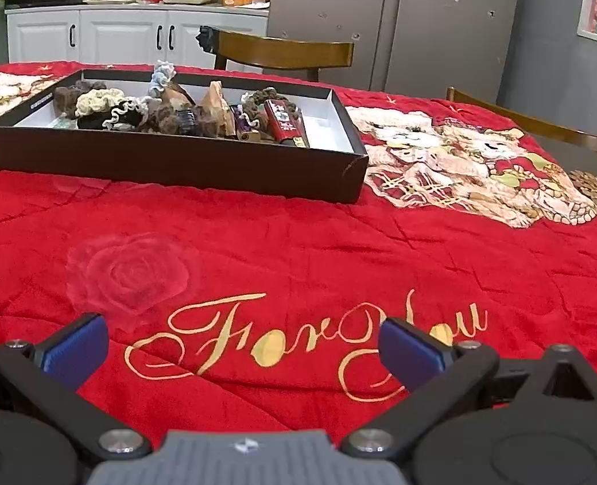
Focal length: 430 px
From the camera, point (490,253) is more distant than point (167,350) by 11.3 centimetres.
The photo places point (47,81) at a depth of 53.3 centimetres.
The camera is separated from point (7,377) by 6.5 centimetres.
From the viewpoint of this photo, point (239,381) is 18.3 centimetres away.
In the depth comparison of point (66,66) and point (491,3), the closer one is point (66,66).
